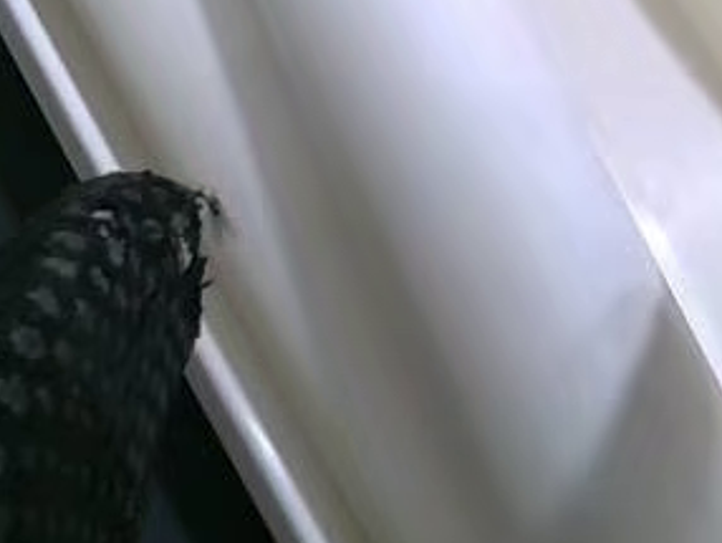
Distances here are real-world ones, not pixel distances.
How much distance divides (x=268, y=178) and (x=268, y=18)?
18mm

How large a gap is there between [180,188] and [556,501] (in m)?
0.047

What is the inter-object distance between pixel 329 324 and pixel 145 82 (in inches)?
1.62

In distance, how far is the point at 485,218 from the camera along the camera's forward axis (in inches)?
4.06

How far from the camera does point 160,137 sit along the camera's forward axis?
12.9cm

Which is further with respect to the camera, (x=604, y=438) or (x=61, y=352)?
(x=604, y=438)

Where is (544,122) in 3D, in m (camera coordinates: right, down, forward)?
(0.019, -0.016, 0.106)

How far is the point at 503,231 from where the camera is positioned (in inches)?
4.04

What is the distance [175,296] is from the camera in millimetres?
93

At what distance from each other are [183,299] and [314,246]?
22mm

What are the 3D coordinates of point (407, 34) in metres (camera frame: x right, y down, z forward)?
(0.005, -0.025, 0.105)

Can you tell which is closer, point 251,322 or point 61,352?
point 61,352

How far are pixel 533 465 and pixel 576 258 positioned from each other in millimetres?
21

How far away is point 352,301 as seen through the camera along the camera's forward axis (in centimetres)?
11.1

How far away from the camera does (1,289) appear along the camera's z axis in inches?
2.87

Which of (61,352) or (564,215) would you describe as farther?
(564,215)

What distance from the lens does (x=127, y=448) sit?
0.267 feet

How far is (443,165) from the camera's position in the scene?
0.343 feet

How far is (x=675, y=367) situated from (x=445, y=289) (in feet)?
0.081

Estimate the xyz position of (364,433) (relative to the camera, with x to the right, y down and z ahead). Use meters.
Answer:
(0.001, 0.017, 0.111)

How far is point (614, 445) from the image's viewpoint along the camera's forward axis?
0.327 feet
